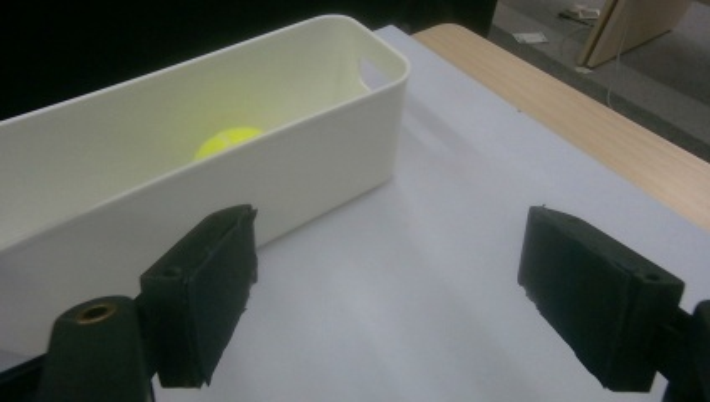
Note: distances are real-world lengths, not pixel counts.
<question>How far is it from point (628,265) over to point (598,175)? Answer in a sentence.</question>
<answer>I get 25.8 cm.</answer>
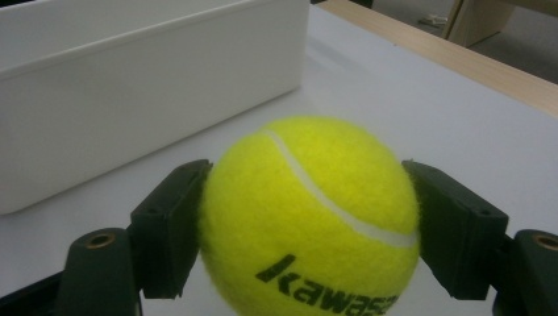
<question>How far is it from point (359,302) over to point (269,55)? Answer in a sentence.</question>
<answer>I get 20.6 cm.</answer>
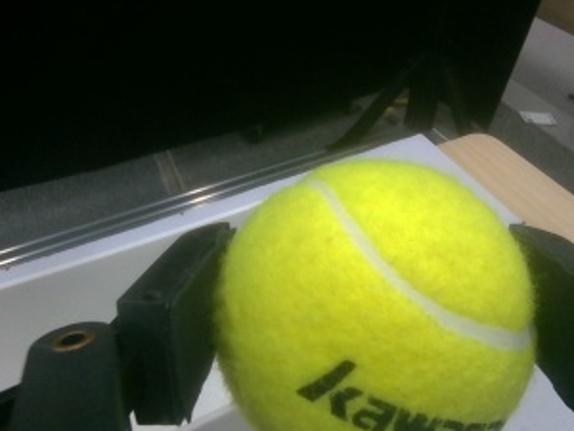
<question>How far is it from point (515,179) over to point (316,41)? Answer in a sentence.</question>
<answer>I get 95.2 cm.</answer>
